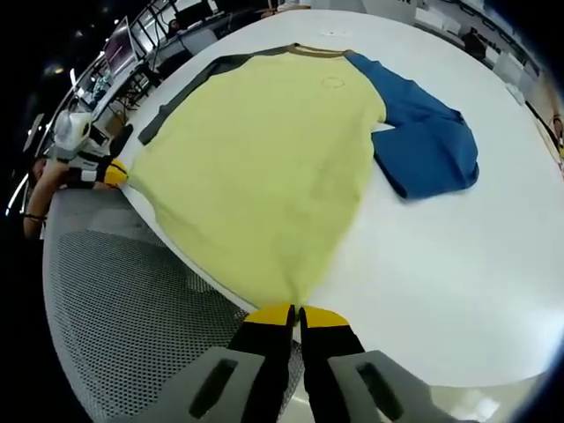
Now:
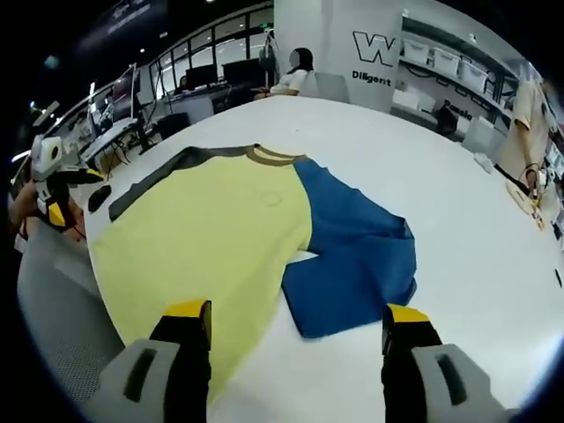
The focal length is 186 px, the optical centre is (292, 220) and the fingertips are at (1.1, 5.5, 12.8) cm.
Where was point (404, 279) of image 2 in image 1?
[470, 159]
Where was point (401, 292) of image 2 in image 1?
[470, 169]
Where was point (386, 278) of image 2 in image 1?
[457, 152]
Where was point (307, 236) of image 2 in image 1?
[383, 111]
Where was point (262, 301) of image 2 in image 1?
[358, 166]
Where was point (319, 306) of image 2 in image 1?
[412, 170]
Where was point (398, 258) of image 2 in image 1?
[461, 139]
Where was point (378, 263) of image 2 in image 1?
[448, 141]
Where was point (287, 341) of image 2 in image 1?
[389, 205]
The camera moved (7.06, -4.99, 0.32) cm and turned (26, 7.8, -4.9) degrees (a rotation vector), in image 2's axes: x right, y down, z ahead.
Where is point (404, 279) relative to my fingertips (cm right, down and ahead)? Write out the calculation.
Match in image 1: (470, 159)
Lens distortion: too large to triangulate
Estimated depth ~ 17.5 cm
Right of the camera ~ 12.7 cm
Down from the camera ~ 6.7 cm
Offset = (right, down, depth) - fingertips = (12.7, 6.7, 17.5) - (1.1, 5.5, 12.8) = (11.6, 1.2, 4.7) cm
Between the fingers? no
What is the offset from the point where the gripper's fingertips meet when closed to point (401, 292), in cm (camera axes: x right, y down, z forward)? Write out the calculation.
Match in image 1: (470, 169)
Lens distortion: too large to triangulate
Estimated depth ~ 16.8 cm
Right of the camera ~ 11.9 cm
Down from the camera ~ 7.9 cm
Offset = (right, down, depth) - fingertips = (11.9, 7.9, 16.8) - (1.1, 5.5, 12.8) = (10.8, 2.4, 4.0) cm
Between the fingers? no
